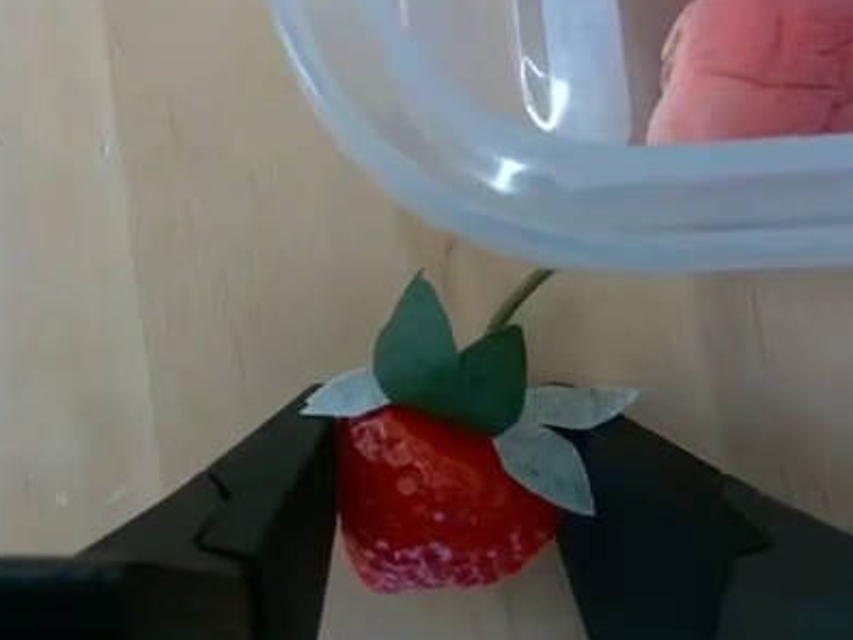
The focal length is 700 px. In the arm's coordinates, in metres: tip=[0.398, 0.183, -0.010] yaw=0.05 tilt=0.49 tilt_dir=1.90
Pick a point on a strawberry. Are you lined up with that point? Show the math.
Strawberry: pixel (444, 488)
Going straight down, the gripper lands at: (453, 421)
Gap right in the picture ~ 0.000 m
Gap up in the picture ~ -0.007 m
Picture right, in the arm's axes = (cos(yaw), sin(yaw)) = (cos(0.05), sin(0.05)) = (0.999, 0.050)
Picture up, in the arm's axes = (-sin(yaw), cos(yaw)) = (-0.050, 0.999)
Move = gap right * picture right + gap up * picture up = 0.000 * (0.999, 0.050) + (-0.007) * (-0.050, 0.999) = (0.000, -0.007) m
New position = tip + move = (0.398, 0.183) + (0.000, -0.007) = (0.398, 0.176) m
Distance to move = sqrt(0.000**2 + (-0.007)**2) = 0.007 m
Lined up (within 0.02 m)? 0.007 < 0.02, so yes
